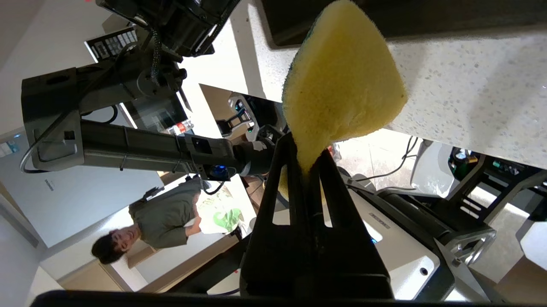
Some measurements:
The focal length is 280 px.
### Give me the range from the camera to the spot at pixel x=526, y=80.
It's about 19.1 centimeters away.

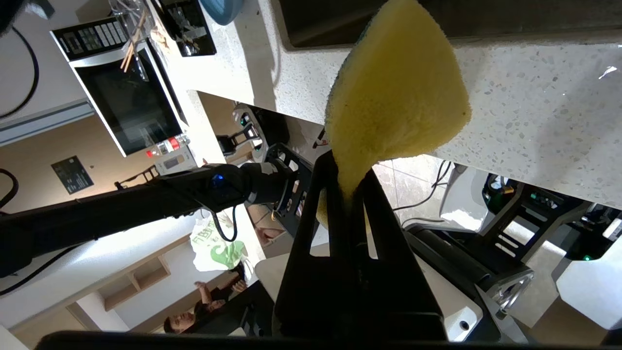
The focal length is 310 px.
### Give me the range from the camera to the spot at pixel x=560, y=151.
It's about 20.4 centimeters away.

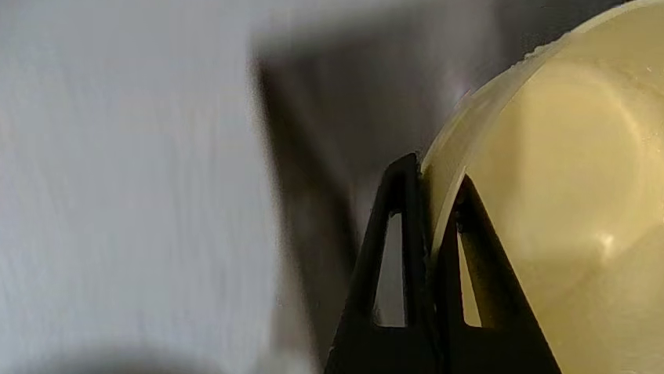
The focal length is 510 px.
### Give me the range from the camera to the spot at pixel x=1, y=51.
It's about 30.0 centimeters away.

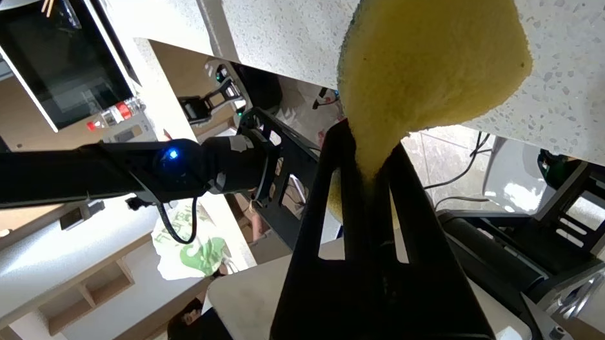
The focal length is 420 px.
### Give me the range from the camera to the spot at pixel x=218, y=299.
It's about 31.7 centimeters away.

